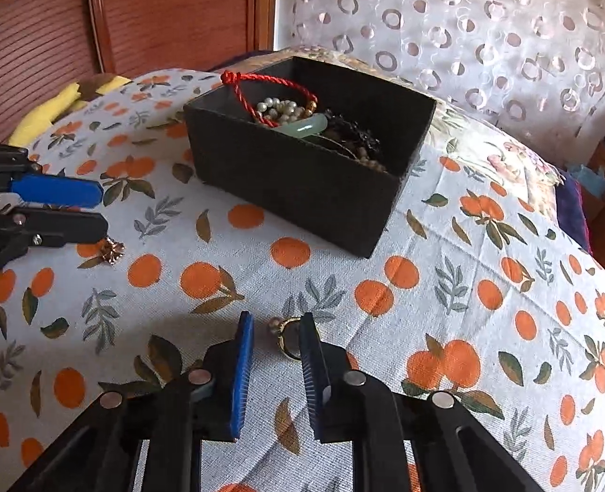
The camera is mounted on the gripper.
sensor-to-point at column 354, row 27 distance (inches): 61.2
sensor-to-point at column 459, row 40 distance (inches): 49.9
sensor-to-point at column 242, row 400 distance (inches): 2.9
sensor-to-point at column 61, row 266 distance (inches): 5.2
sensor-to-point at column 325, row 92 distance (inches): 8.6
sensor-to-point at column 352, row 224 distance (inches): 5.6
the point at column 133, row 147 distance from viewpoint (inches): 8.2
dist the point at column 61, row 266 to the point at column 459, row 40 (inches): 81.2
